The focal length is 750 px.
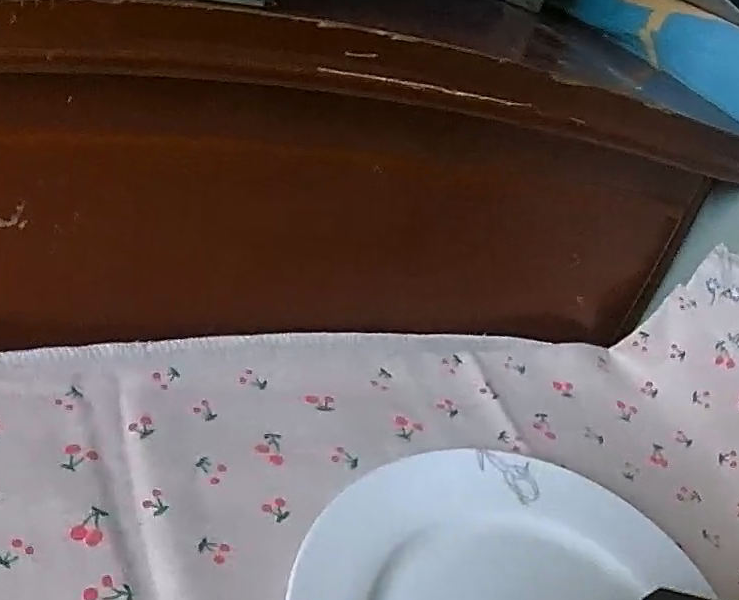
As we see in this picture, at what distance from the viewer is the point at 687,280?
44.9 cm

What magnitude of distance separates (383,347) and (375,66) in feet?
0.508

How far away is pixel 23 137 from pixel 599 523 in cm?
29.4

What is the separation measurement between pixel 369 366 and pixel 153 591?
0.169 metres

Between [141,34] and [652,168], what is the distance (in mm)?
276

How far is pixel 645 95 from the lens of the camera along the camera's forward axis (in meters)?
0.360

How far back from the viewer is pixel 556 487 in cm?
32.6

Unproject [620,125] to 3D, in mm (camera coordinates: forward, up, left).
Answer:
(346, 89, -121)

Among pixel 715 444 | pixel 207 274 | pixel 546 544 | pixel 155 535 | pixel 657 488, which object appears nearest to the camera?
pixel 155 535

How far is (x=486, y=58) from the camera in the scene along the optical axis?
301mm

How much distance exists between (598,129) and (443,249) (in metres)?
0.100

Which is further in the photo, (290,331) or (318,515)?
(290,331)

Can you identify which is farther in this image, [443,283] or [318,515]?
[443,283]

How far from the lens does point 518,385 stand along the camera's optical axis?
40.2 centimetres

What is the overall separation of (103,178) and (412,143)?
13.3 cm

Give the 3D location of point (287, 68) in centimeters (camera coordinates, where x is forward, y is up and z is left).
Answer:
(27.3, 8.9, 3.0)

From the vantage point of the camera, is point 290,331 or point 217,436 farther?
point 290,331

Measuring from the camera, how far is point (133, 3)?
0.773 feet

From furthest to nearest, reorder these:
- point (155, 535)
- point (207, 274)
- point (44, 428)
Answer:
point (207, 274) > point (44, 428) > point (155, 535)

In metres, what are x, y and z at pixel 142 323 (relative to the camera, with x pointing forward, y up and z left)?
(0.337, -0.009, 0.105)

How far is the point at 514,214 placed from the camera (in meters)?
0.379

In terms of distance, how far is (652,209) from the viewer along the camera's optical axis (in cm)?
41.3

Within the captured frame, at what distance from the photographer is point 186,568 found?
250mm
